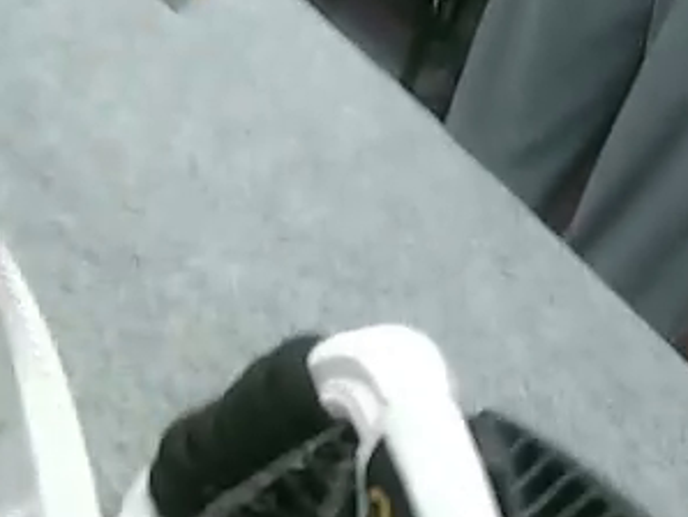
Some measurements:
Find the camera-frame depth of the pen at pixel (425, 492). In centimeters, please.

~11.1 cm

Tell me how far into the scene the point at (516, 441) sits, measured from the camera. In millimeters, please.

~121 mm

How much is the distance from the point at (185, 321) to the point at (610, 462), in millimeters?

~221 mm

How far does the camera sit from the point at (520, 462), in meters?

~0.119 m

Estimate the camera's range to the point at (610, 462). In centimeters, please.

~51.9 cm

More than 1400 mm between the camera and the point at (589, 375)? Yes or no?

no

